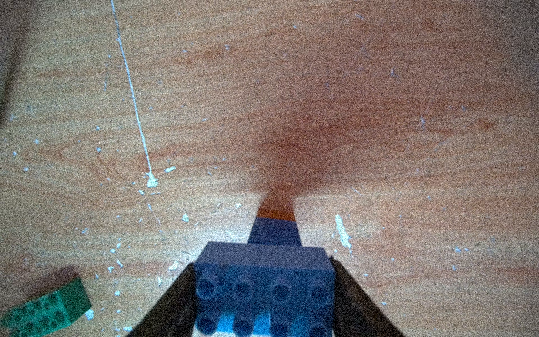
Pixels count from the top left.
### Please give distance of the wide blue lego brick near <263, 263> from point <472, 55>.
About 20.6 centimeters.

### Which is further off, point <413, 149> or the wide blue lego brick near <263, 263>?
Point <413, 149>.

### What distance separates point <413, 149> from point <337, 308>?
About 13.1 centimeters.

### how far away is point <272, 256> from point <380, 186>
About 11.8 centimeters.

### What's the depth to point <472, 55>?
About 14.2 centimeters.

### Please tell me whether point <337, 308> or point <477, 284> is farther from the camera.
Point <477, 284>.

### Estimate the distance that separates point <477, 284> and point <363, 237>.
About 9.6 centimeters.

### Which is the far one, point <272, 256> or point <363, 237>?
Point <363, 237>.

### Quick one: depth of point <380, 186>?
About 15.4 centimeters.

